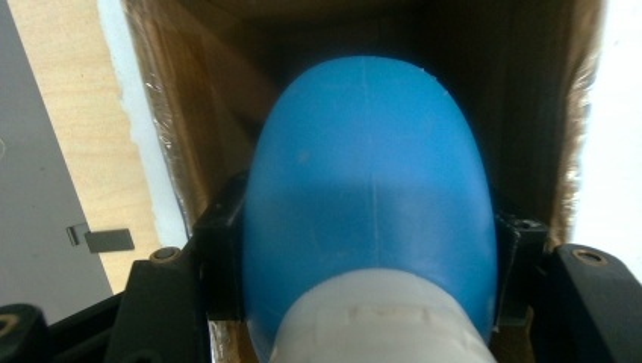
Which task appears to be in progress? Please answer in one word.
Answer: Grasping
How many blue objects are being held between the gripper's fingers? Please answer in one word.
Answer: One
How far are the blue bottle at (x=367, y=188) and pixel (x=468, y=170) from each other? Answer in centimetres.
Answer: about 2.6 cm
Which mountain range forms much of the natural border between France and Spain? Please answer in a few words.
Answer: The Pyrenees
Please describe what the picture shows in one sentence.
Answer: A black gripper holds a blue bottle-like object with a white top over an open cardboard box, with a light wooden surface and a grey area visible to the left.
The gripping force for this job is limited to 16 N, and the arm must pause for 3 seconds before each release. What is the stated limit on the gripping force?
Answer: 16 N
